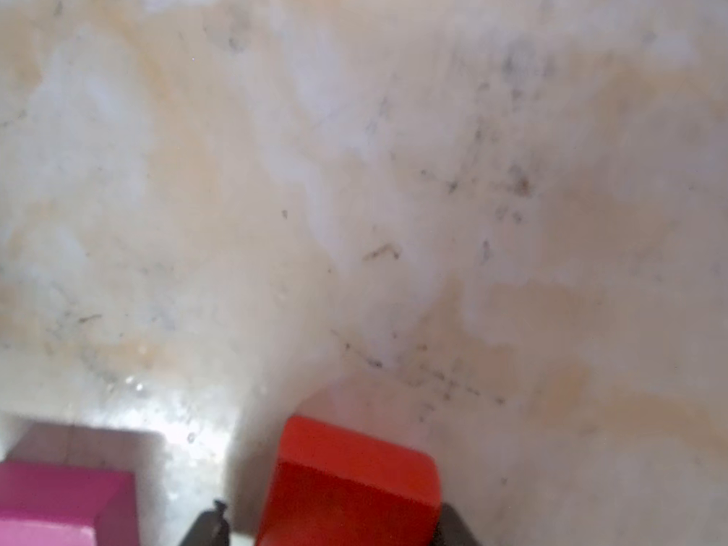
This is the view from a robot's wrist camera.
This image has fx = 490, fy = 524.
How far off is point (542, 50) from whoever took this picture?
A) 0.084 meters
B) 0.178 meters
A
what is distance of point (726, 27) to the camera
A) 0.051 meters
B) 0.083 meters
B
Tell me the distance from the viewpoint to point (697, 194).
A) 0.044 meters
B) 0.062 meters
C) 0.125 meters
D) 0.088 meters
D
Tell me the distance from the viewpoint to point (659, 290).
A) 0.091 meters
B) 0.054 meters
A
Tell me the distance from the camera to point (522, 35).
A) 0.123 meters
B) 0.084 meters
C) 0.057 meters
B
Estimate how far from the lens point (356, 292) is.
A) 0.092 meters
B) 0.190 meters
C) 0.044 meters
A
